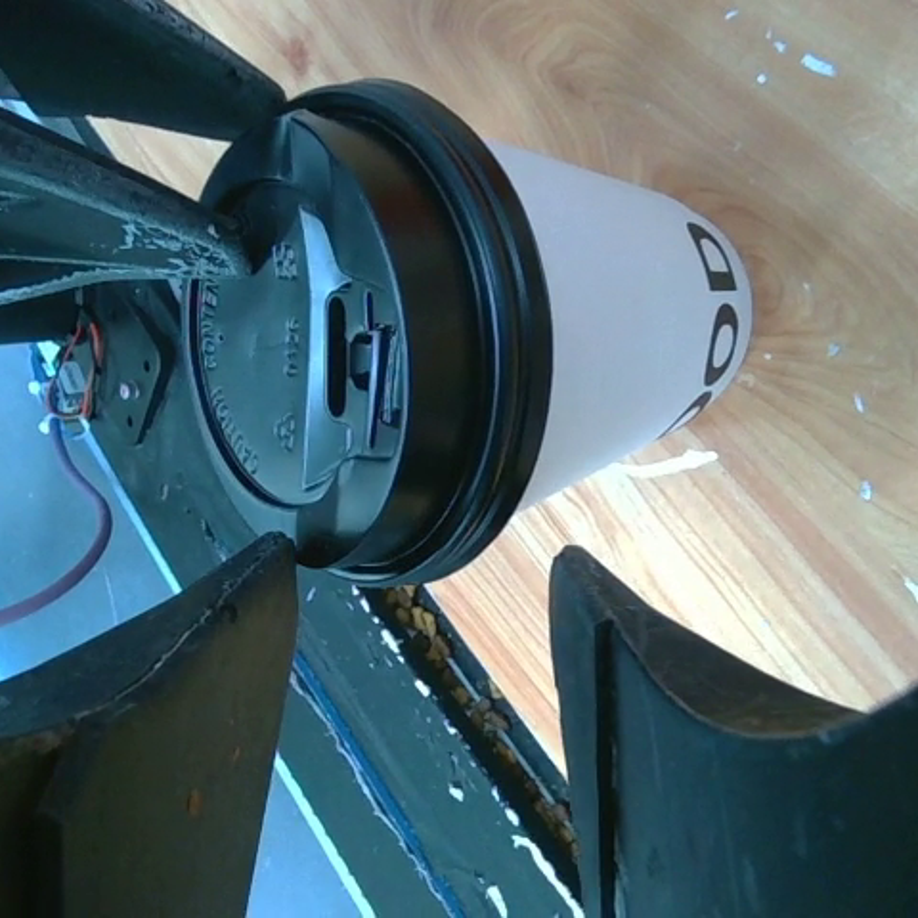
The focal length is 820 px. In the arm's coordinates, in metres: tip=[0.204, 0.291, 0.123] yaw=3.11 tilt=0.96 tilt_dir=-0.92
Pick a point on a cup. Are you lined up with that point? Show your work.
Cup: pixel (482, 326)
Where the gripper would land if it went straight down: (421, 553)
Offset right in the image ≈ 0.022 m
Offset up in the image ≈ 0.041 m
Image right, in the arm's axes = (cos(yaw), sin(yaw)) = (cos(3.11), sin(3.11)) = (-1.000, 0.032)
Image up, in the arm's axes = (-sin(yaw), cos(yaw)) = (-0.032, -1.000)
Move = offset right · image right + offset up · image up = 0.022 · (-1.000, 0.032) + 0.041 · (-0.032, -1.000) = (-0.023, -0.040) m
Target = tip + move = (0.204, 0.291) + (-0.023, -0.040) = (0.181, 0.251) m
Distance to move = √((-0.023)² + (-0.040)²) = 0.046 m
Lined up (within 0.02 m)? 0.046 ≥ 0.02, so no
